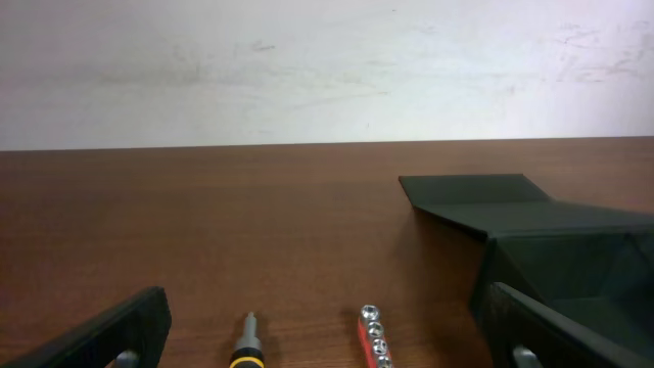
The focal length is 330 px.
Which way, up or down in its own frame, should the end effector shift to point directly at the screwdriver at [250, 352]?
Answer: It's down in the gripper's frame.
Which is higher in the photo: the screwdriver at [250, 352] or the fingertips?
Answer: The fingertips are higher in the photo.
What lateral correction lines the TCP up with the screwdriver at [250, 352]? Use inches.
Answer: 2.2 in left.
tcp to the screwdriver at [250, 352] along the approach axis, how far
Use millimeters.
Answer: About 91 mm, forward only.
